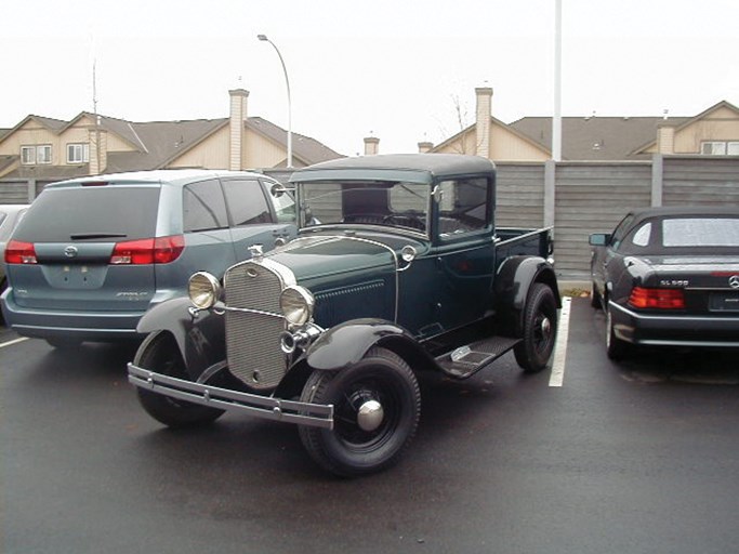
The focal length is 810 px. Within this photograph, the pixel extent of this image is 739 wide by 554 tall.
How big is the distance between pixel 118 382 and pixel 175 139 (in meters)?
39.4

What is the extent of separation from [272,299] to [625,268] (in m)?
3.56

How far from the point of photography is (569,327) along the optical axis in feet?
31.3

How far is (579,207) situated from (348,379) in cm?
855

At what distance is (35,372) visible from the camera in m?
7.43

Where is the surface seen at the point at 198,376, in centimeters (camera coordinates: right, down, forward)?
(-115, 67, 545)

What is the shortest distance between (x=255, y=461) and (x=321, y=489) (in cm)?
64

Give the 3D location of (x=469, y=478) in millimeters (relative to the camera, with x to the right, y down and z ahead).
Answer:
(584, 1183, 4746)

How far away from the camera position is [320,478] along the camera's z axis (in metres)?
4.79

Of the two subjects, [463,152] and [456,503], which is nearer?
[456,503]

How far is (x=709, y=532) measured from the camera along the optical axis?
3.99 metres

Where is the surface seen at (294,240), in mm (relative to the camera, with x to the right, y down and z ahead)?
(-561, -272, 6078)

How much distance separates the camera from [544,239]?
7.97m

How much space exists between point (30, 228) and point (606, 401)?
512 cm

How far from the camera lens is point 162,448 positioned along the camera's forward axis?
5.34m

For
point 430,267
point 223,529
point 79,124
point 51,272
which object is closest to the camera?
point 223,529

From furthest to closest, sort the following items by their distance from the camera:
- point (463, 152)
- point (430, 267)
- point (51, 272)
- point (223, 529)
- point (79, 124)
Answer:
1. point (79, 124)
2. point (463, 152)
3. point (51, 272)
4. point (430, 267)
5. point (223, 529)

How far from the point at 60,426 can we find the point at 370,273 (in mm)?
2517

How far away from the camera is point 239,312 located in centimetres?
520

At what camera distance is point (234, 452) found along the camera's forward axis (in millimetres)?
5250

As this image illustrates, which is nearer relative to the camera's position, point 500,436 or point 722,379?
point 500,436

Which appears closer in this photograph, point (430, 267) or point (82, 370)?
point (430, 267)

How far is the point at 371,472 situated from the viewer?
4.77 metres
